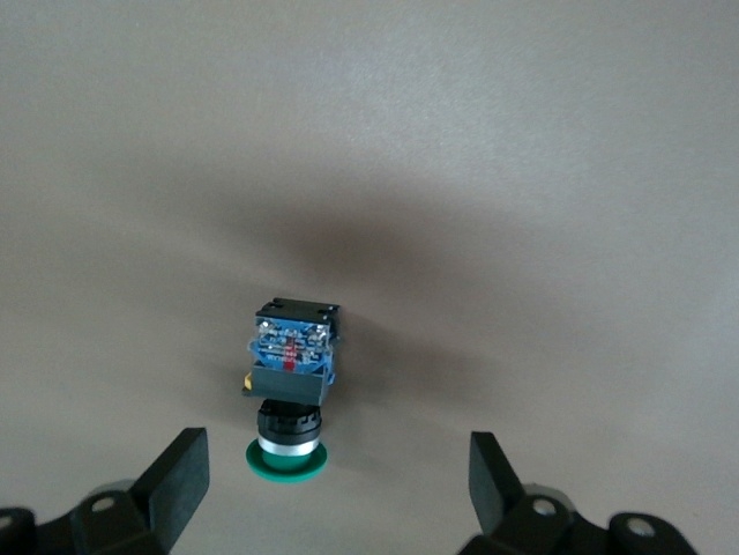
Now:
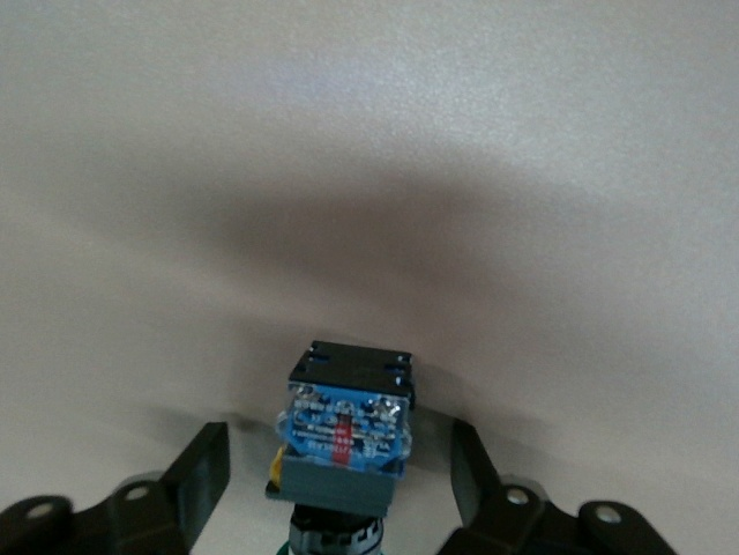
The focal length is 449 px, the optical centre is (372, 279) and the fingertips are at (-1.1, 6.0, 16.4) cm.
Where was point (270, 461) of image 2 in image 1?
[246, 375]
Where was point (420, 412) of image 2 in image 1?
[347, 344]
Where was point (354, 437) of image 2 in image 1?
[296, 351]
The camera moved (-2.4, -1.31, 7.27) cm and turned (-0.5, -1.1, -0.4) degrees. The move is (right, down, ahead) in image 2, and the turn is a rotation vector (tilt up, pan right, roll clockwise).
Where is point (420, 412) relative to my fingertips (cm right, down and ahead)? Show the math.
Same point in image 1: (347, 344)
Lens distortion: small
With the camera's turn undone = (347, 344) rotated by (0.5, 1.1, 0.4) degrees = (355, 340)
Disparity in y = 340 − 412 = -72 px
Pixels from centre = 340 − 279 = 61 px
Depth = (focal length × move down − pixels from centre × move ahead) ÷ disparity = (449 × (-1.31) − 61 × 7.27) ÷ (-72) = (-588.19 − 443.47) ÷ (-72) = -1031.66 ÷ (-72) = 14.3 cm
Right of the camera = (x − centre x) × depth ÷ focal length = (420 − 372) × 14.3 ÷ 449 = 1.5 cm
Down from the camera = (y − centre y) × depth ÷ focal length = (412 − 279) × 14.3 ÷ 449 = 4.2 cm
From the fingertips = (right, down, depth) − fingertips = (1.5, 4.2, 14.3) − (-1.1, 6.0, 16.4) = (2.6, -1.8, -2.1) cm
Between the fingers? no
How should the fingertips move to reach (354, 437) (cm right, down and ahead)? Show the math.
Same point in image 1: (296, 351)
Lens distortion: small
With the camera's turn undone = (296, 351) rotated by (0.5, 1.1, 0.4) degrees = (304, 346)
Disparity in y = 346 − 437 = -91 px
Pixels from centre = 346 − 279 = 67 px
Depth = (focal length × move down − pixels from centre × move ahead) ÷ disparity = (449 × (-1.31) − 67 × 7.27) ÷ (-91) = (-588.19 − 487.09) ÷ (-91) = -1075.28 ÷ (-91) = 11.8 cm
Right of the camera = (x − centre x) × depth ÷ focal length = (354 − 372) × 11.8 ÷ 449 = -0.5 cm
Down from the camera = (y − centre y) × depth ÷ focal length = (437 − 279) × 11.8 ÷ 449 = 4.2 cm
From the fingertips = (right, down, depth) − fingertips = (-0.5, 4.2, 11.8) − (-1.1, 6.0, 16.4) = (0.6, -1.8, -4.6) cm
Between the fingers? no
